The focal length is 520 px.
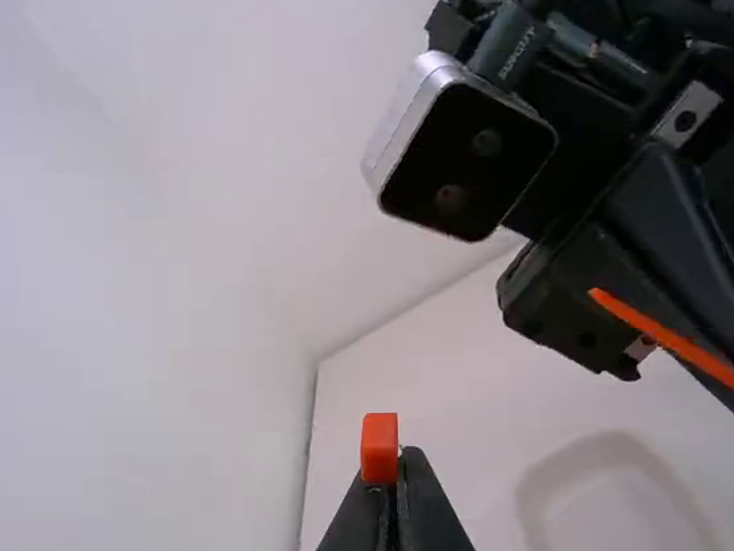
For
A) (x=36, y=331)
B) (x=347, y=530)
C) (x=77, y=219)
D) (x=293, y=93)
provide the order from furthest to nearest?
(x=293, y=93) → (x=77, y=219) → (x=36, y=331) → (x=347, y=530)

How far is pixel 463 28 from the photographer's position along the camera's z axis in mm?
141

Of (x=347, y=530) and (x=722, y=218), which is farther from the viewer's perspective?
(x=722, y=218)

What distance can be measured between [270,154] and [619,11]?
0.738 m

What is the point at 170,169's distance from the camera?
2.933ft

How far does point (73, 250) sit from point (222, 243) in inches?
13.08

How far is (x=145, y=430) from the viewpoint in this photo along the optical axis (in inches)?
21.93

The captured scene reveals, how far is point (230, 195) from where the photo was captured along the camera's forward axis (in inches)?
35.92

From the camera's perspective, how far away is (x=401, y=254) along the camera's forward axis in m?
0.957

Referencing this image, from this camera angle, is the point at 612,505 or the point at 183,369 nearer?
the point at 612,505

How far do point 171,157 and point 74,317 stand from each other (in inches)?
15.81

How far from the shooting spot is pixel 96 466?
1.573ft

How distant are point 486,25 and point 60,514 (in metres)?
0.479

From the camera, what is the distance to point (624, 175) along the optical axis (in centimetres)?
13.8

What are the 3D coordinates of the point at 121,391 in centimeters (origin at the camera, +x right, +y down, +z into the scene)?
(-26.3, 12.4, 56.2)

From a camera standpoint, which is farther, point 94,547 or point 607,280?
point 94,547

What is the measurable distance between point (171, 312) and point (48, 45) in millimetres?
468

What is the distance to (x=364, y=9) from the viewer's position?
80.0 centimetres

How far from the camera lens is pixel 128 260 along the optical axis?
708mm

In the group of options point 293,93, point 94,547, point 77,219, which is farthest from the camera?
point 293,93

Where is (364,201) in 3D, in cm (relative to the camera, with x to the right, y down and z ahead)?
(-0.4, -13.0, 91.8)

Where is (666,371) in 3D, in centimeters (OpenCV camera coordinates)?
(31.5, 10.1, 52.4)

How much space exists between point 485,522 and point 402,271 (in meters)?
0.534
